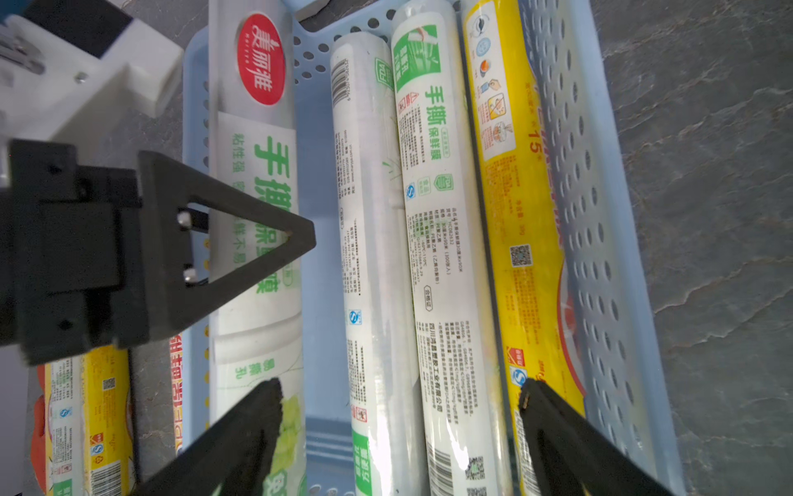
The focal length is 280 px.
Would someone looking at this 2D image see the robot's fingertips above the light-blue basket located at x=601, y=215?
No.
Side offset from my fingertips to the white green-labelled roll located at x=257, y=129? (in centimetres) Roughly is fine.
8 cm to the left, more or less.
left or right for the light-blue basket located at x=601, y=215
Right for the light-blue basket located at x=601, y=215.
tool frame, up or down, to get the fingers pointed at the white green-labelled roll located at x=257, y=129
The gripper should go up.
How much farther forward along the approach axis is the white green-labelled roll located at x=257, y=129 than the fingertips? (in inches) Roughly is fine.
4 in more.
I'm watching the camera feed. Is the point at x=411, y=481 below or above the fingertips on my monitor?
The point at x=411, y=481 appears below the fingertips in the photo.
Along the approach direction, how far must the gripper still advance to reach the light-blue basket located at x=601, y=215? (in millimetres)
40 mm more.
